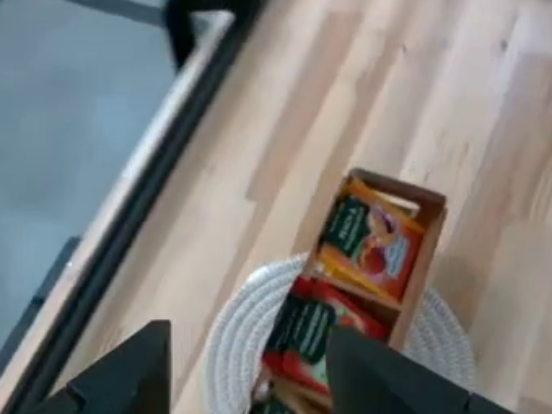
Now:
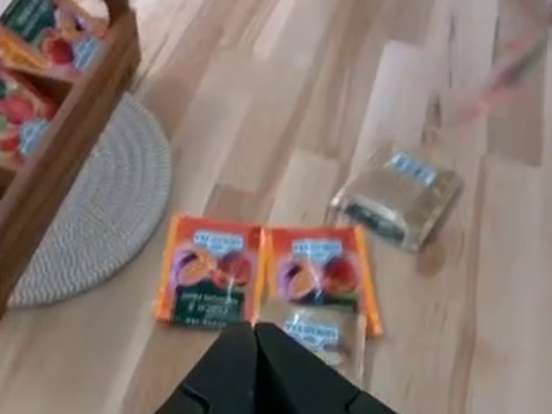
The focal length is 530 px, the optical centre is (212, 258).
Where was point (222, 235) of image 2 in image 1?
out of view
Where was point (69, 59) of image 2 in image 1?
[382, 267]
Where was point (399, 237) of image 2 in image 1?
out of view
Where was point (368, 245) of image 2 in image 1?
out of view
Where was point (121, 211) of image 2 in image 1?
out of view
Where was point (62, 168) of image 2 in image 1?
hidden
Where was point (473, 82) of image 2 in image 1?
out of view
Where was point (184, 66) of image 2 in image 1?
[473, 238]
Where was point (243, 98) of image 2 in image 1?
[541, 284]
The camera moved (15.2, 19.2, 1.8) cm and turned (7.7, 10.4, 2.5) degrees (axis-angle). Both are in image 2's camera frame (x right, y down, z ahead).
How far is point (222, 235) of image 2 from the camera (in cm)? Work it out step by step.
Same point in image 1: out of view, so can't triangulate
Estimated depth ≈ 34.7 cm
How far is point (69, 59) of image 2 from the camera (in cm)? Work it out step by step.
Same point in image 1: (382, 267)
Lens distortion: small
Corrected for the turn = (382, 267) rotated by (-7.7, -10.4, -2.5) degrees = (284, 332)
Parallax in y = 332 - 59 = 273 px
Pixels from centre = 332 - 258 = 74 px
Depth = (focal length · move down - pixels from centre · move ahead) / parallax = (530 · 19.2 - 74 · 1.8) / 273 = (10176 - 133.2) / 273 = 10042.8 / 273 = 36.8 cm
